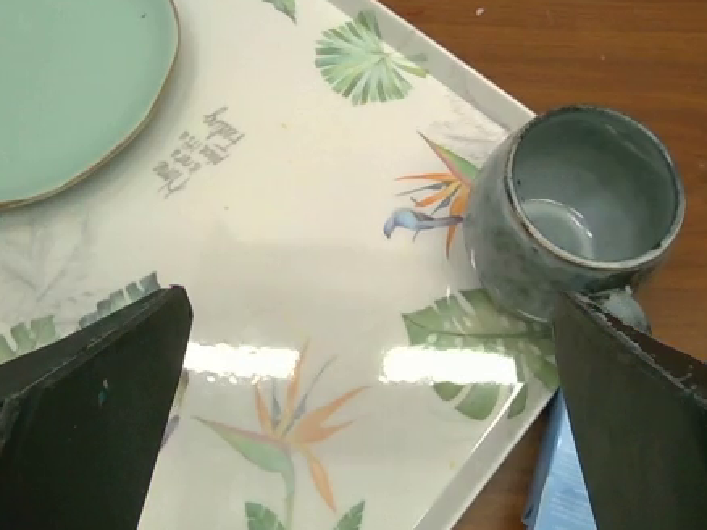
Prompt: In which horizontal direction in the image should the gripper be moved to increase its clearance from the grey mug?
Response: left

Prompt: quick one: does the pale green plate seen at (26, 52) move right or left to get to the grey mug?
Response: right

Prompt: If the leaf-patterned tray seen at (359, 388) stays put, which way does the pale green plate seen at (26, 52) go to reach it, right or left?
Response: right

